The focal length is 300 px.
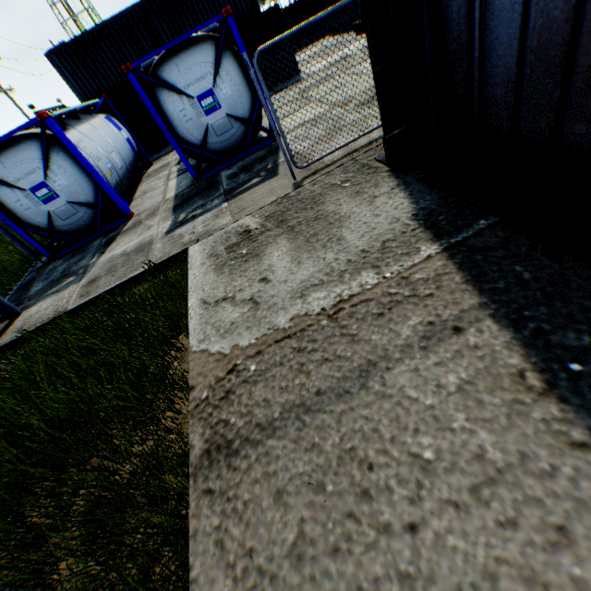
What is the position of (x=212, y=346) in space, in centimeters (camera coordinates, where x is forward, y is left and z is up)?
(283, 79, -49)

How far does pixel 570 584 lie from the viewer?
112 centimetres

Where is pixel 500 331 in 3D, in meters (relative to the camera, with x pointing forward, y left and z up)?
(1.88, -1.31, -0.23)

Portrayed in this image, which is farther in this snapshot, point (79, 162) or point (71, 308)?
point (79, 162)

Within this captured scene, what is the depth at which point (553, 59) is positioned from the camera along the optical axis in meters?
1.94

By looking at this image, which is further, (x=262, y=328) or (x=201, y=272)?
(x=201, y=272)

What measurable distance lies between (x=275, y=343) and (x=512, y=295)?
178 cm

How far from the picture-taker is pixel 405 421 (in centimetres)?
173

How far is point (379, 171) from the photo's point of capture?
3969mm

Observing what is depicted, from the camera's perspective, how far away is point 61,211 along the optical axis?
8.54 metres

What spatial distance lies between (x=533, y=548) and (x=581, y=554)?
16 centimetres

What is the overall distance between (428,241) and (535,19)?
1557mm

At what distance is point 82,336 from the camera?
4648 millimetres

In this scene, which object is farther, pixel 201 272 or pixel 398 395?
pixel 201 272

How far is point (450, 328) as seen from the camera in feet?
6.65

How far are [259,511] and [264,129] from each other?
9.43 m

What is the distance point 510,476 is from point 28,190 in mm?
11228

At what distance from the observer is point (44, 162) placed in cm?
780

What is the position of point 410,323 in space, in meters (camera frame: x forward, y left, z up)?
(2.17, -0.84, -0.21)

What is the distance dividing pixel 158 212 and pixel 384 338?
8.13 meters

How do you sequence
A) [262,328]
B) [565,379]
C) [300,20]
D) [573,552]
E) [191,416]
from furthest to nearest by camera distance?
[300,20]
[262,328]
[191,416]
[565,379]
[573,552]

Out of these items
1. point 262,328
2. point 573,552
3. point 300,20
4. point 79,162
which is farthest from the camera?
point 300,20

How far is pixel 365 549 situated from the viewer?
4.64ft
